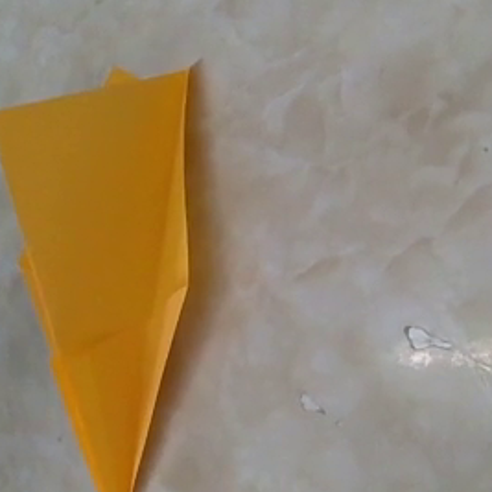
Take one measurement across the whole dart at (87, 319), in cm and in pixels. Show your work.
Physical size ≈ 15.7 cm
Edges: (86, 466), (90, 90)
Size in pixels = √((90 − 86)² + (466 − 90)²) = 376 px
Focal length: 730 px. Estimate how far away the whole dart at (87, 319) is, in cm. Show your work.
Depth = focal length × physical size / size in pixels = 730 × 15.7 / 376 = 30.5 cm
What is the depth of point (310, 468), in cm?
25.2
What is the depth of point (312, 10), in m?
0.256
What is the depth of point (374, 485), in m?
0.233
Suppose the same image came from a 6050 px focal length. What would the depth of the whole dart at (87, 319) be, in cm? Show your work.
Depth = focal length × physical size / size in pixels = 6050 × 15.7 / 376 = 252.6 cm
